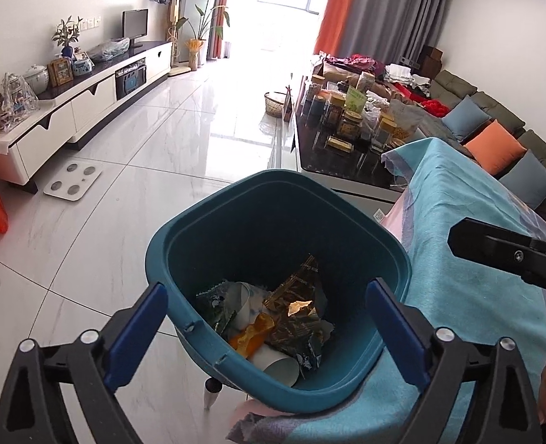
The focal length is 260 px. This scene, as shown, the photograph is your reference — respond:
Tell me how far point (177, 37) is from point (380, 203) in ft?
9.203

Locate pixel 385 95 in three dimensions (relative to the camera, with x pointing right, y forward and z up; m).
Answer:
(0.980, 1.846, 1.073)

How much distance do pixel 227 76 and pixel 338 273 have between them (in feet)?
9.000

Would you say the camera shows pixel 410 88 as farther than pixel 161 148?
Yes

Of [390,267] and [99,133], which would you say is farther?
[99,133]

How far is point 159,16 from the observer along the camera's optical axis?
6.076 ft

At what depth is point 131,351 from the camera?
0.069 metres

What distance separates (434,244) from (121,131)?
1725 millimetres

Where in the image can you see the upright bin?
(197, 233)

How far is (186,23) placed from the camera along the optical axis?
209.6 centimetres

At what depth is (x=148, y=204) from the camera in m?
1.010

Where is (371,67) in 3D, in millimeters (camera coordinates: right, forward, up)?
(983, 2045, 1511)

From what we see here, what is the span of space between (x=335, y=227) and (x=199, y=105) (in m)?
1.902

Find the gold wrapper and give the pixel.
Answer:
(297, 317)

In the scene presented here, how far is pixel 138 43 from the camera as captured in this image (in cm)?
177.5

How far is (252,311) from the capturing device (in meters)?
0.260

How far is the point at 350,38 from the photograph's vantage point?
2490mm

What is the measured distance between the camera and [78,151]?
3.759 ft

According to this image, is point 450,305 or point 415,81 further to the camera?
point 415,81
